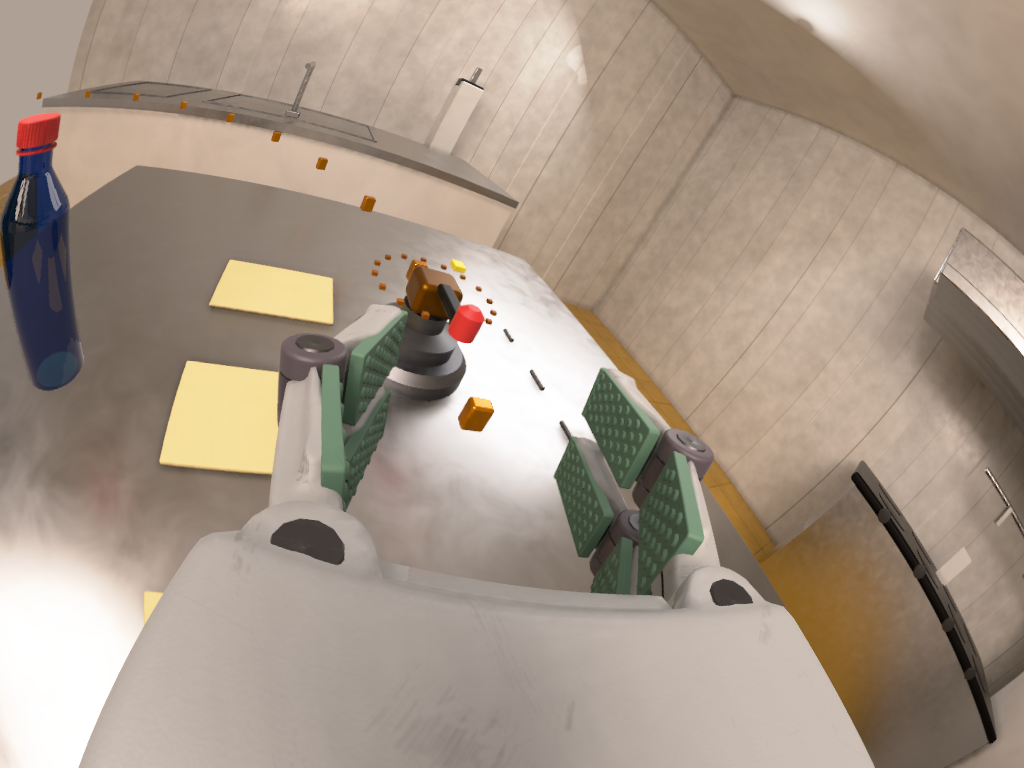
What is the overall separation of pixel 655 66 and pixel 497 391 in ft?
11.801

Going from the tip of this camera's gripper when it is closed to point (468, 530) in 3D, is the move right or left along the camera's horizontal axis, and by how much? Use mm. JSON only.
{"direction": "left", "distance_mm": 30}

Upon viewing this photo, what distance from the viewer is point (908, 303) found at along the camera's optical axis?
1.653m

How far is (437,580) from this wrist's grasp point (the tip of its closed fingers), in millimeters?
88

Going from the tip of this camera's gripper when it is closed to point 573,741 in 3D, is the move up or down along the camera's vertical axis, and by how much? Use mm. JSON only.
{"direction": "down", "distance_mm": 17}

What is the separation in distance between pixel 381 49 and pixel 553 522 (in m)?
2.881

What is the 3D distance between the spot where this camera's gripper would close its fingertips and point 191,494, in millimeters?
246

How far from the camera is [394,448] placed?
1.140ft

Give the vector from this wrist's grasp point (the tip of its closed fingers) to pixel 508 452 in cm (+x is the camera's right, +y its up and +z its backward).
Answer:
(0.4, -6.3, -29.5)

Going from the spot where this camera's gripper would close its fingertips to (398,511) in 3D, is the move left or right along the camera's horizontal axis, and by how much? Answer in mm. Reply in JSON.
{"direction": "left", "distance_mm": 85}

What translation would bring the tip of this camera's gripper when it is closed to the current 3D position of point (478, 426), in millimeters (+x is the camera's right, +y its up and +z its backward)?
(-18, -21, -171)

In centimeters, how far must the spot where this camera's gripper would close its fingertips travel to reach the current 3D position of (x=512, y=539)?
24.2

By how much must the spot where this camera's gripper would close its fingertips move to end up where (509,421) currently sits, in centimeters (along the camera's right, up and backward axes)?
(0.5, -3.3, -33.9)

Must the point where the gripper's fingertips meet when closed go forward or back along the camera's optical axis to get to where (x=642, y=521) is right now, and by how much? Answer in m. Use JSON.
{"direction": "back", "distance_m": 0.040}

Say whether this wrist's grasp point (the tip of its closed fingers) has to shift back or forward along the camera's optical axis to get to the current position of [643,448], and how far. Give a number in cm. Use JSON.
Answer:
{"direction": "back", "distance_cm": 2.9}

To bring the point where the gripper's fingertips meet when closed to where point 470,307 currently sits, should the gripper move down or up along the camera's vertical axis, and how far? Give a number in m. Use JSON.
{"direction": "up", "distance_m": 0.079}

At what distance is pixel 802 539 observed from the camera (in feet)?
4.616

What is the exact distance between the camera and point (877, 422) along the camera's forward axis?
1.833m

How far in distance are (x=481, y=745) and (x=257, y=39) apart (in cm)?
305.0

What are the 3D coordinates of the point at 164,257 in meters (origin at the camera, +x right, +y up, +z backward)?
(-0.464, 0.169, -0.350)
